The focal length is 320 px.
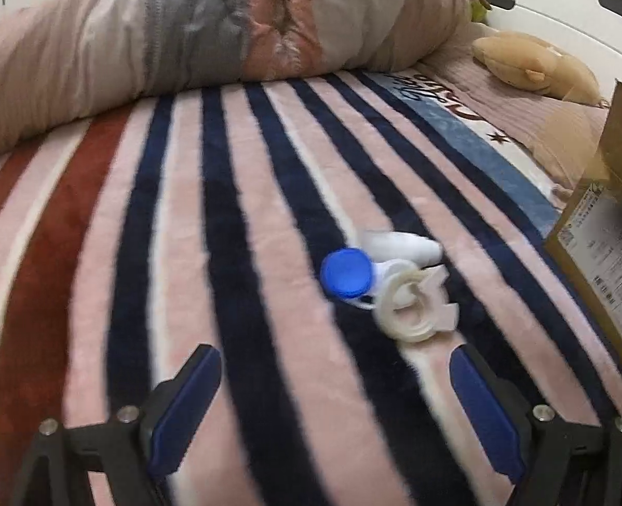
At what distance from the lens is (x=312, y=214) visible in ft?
0.815

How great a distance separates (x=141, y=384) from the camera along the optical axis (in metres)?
0.146

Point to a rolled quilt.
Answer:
[181,32]

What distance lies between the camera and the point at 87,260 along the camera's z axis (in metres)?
0.201

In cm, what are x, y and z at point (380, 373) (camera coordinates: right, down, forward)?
(3.8, 6.6, 16.4)

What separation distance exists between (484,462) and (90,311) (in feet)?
0.836

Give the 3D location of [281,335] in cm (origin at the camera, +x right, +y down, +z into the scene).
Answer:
(-1.7, 4.7, 17.7)

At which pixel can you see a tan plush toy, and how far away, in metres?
(535, 61), 0.345 metres

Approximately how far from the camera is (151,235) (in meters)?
0.223

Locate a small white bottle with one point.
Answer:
(403, 243)

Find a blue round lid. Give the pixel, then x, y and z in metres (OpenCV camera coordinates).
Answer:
(345, 272), at (0.020, 0.012, 0.189)

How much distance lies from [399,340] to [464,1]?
636 mm

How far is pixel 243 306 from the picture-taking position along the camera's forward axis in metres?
0.188

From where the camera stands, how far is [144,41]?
319 millimetres

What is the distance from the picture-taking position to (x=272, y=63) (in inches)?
17.44

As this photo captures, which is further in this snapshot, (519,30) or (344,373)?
(519,30)

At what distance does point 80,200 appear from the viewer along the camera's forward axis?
0.817ft

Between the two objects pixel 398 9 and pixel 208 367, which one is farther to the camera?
pixel 398 9

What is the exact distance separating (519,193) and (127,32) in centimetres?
53.8

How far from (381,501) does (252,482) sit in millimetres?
62

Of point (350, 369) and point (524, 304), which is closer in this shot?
point (350, 369)
